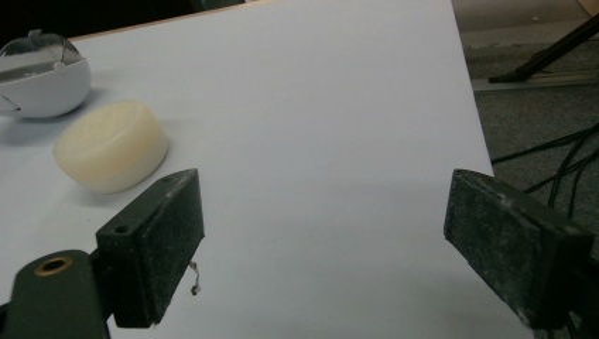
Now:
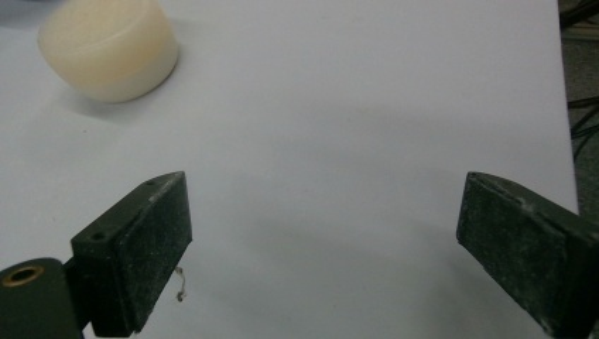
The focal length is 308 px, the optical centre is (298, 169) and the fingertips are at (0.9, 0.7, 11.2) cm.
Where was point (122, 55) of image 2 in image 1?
[120, 151]
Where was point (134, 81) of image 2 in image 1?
[131, 171]
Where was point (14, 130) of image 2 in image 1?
[27, 229]
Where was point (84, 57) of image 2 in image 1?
[89, 157]
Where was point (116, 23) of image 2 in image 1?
[116, 127]
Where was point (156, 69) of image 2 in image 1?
[149, 159]
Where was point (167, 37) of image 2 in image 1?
[158, 132]
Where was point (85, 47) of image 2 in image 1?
[90, 149]
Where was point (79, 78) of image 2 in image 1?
[86, 175]
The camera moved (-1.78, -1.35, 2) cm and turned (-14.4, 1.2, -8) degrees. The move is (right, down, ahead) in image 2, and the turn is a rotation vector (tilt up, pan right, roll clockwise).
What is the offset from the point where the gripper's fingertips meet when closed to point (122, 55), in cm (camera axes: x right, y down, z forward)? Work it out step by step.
Same point in image 1: (120, 151)
Lens distortion: small, but the point shifts too little to triangulate reliably
Depth by eye ≈ 15.0 cm
Right of the camera = (x − centre x) × depth ÷ focal length = (122 − 298) × 15.0 ÷ 308 = -8.6 cm
Down from the camera = (y − centre y) × depth ÷ focal length = (55 − 169) × 15.0 ÷ 308 = -5.6 cm
From the fingertips = (right, down, depth) − fingertips = (-8.6, -5.6, 15.0) − (0.9, 0.7, 11.2) = (-9.5, -6.3, 3.8) cm
Is that point where the fingertips would close? no
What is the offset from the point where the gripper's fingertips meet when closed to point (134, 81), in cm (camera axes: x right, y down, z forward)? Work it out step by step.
Same point in image 1: (131, 171)
Lens distortion: small, but the point shifts too little to triangulate reliably
Depth by eye ≈ 16.0 cm
Right of the camera = (x − centre x) × depth ÷ focal length = (134 − 298) × 16.0 ÷ 308 = -8.5 cm
Down from the camera = (y − centre y) × depth ÷ focal length = (81 − 169) × 16.0 ÷ 308 = -4.6 cm
From the fingertips = (right, down, depth) − fingertips = (-8.5, -4.6, 16.0) − (0.9, 0.7, 11.2) = (-9.4, -5.3, 4.8) cm
Is that point where the fingertips would close? no
